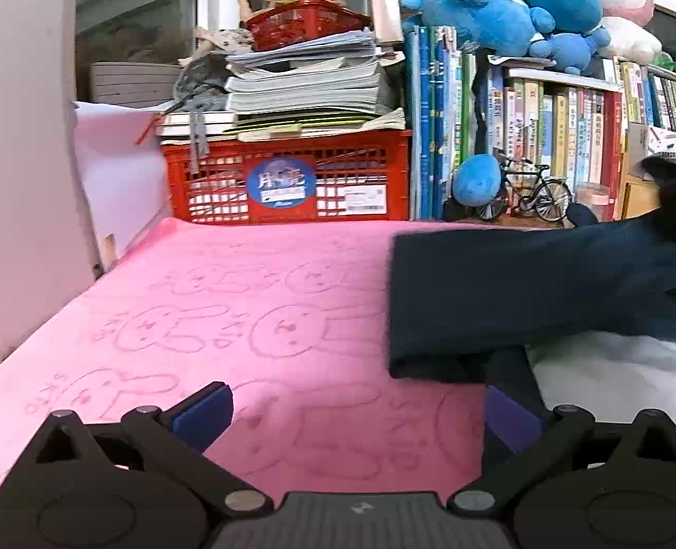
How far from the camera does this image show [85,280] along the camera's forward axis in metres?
0.391

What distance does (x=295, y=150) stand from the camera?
52.5cm

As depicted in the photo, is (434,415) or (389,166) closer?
(434,415)

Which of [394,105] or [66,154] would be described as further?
[394,105]

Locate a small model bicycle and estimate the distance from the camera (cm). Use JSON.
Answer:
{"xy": [536, 189], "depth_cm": 53.4}

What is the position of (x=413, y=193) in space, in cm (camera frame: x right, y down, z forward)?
(10.6, -11.7, 54.0)

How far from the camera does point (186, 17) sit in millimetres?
589

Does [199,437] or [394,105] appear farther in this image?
[394,105]

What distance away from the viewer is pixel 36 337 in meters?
0.287

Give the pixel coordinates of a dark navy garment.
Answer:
(520, 293)

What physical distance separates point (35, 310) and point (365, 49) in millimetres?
494

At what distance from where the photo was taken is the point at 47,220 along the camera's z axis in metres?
0.327

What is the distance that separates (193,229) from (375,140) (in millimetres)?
293

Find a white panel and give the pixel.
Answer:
[2,163]

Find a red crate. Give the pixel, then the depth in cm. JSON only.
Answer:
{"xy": [285, 178], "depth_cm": 54.6}

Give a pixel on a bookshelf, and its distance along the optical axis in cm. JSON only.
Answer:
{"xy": [572, 137], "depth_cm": 51.6}

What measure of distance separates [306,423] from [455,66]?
50.2 cm

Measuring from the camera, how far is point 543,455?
0.218 ft

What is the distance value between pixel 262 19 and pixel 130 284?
0.438 m

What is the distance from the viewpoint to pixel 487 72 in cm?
48.6

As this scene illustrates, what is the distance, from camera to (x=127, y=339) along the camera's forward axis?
28.2 centimetres

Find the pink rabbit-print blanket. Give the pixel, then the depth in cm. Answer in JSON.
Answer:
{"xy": [206, 319], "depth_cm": 30.6}

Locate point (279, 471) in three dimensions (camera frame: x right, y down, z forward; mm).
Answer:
(-29, 94, 168)
